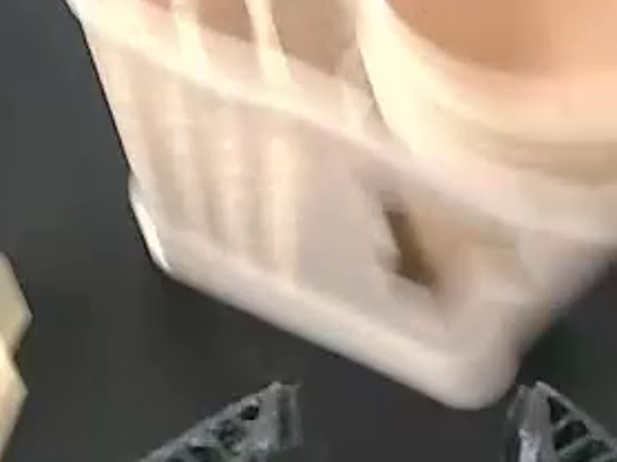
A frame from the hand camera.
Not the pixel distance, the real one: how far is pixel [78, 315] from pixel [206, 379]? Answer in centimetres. 4.9
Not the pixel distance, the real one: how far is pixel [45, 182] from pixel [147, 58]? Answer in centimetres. 13.0
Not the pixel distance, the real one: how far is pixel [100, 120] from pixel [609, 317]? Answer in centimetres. 19.6
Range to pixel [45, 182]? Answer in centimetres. 35.9
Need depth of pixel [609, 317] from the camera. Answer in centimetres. 35.3
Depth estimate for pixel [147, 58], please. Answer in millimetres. 243
